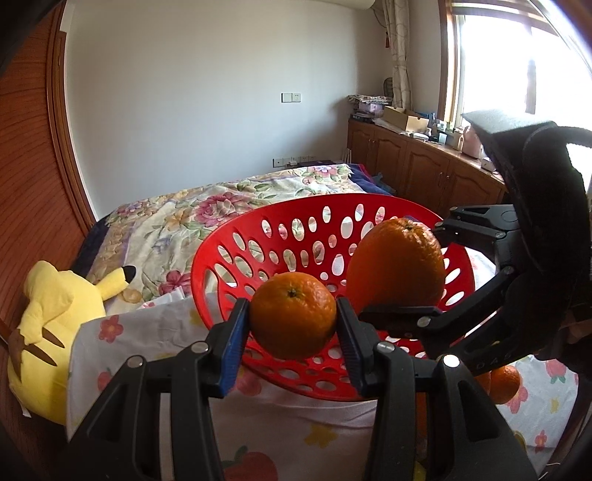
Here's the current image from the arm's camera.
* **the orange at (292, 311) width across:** 4 cm.
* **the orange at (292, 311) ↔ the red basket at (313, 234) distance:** 19 cm.
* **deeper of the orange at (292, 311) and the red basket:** The red basket.
